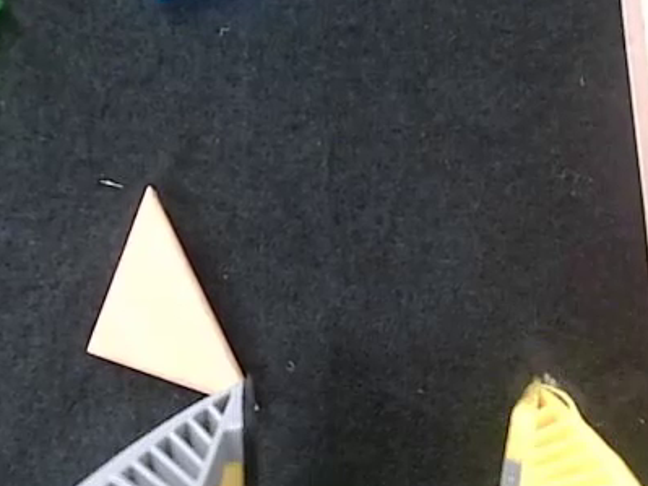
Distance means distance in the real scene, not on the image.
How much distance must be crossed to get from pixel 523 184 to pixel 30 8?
0.114m

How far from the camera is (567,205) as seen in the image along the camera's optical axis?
0.509 ft

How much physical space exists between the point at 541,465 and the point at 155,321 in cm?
7.4

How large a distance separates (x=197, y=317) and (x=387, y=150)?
2.11 inches

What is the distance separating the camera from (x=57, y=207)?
15.3 centimetres

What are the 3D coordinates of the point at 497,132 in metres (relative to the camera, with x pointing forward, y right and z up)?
(0.159, 0.036, 0.023)

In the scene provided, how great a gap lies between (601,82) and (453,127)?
33mm

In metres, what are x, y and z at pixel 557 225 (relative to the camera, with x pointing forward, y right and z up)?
(0.154, 0.048, 0.003)

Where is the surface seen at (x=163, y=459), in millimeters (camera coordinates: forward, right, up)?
(103, -23, -31)

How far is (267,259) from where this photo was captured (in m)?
0.151

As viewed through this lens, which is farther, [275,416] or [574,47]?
[574,47]

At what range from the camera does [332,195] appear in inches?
6.09

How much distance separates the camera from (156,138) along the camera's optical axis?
15.7cm

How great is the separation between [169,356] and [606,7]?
0.119 m

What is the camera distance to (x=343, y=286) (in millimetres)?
150

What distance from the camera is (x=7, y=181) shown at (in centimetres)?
15.4

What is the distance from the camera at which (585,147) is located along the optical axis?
15.9 centimetres

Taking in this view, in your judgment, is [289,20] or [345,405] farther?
[289,20]

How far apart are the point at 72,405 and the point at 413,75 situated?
0.323ft

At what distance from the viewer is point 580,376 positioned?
14.6cm
